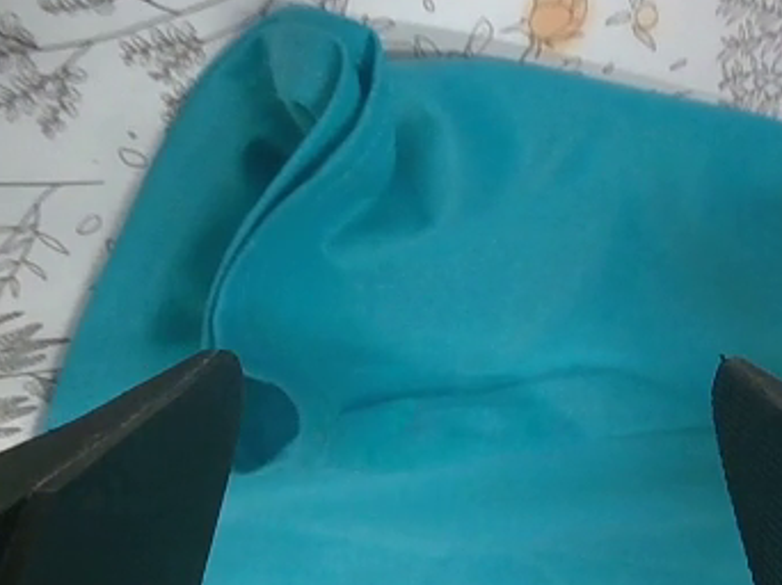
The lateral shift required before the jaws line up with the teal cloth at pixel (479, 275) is 0.1 cm right.
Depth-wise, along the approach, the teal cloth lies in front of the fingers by 9.1 cm.
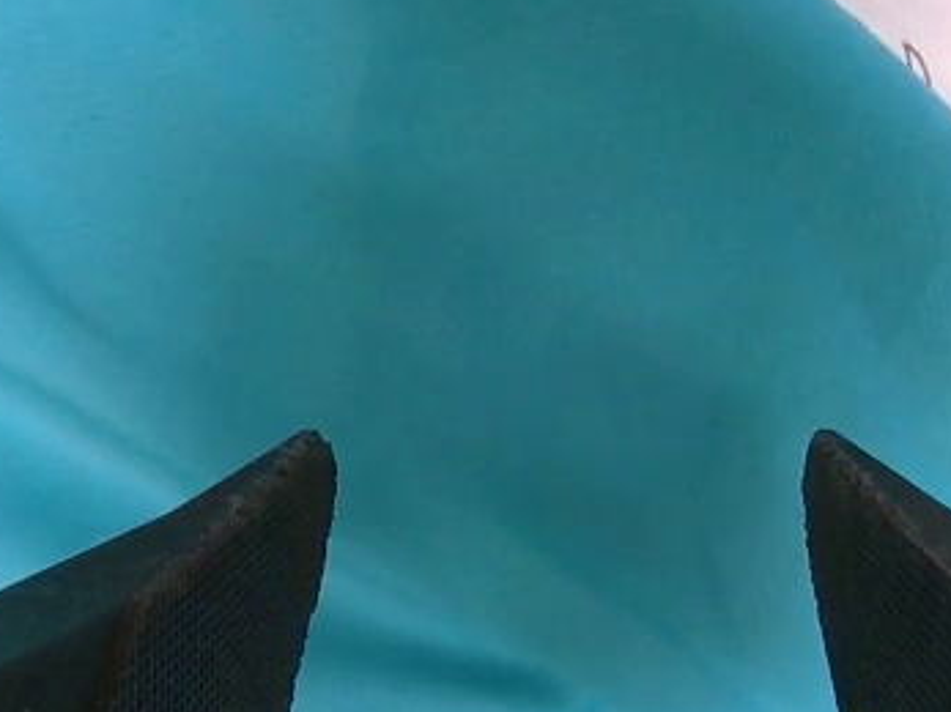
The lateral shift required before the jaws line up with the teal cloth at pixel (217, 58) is 4.8 cm left.
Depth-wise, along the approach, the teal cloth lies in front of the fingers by 4.2 cm.
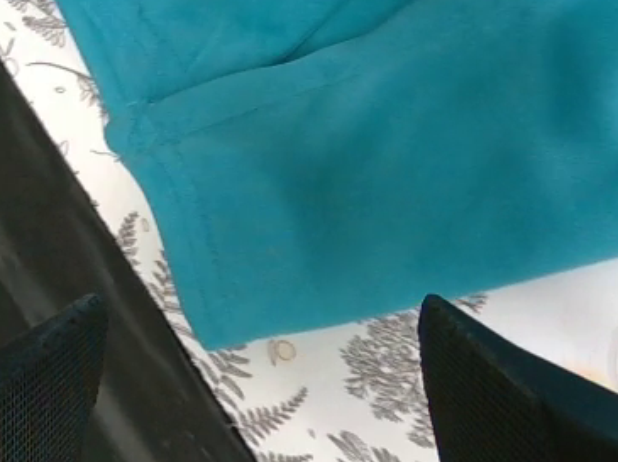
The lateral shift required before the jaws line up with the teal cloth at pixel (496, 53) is 6.1 cm right.
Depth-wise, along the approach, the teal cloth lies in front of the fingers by 6.3 cm.
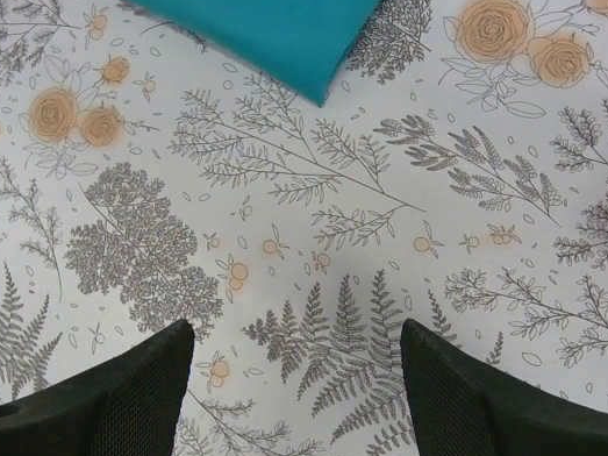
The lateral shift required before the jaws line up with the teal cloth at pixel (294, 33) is 0.2 cm left.
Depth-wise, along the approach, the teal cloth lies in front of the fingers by 18.8 cm.
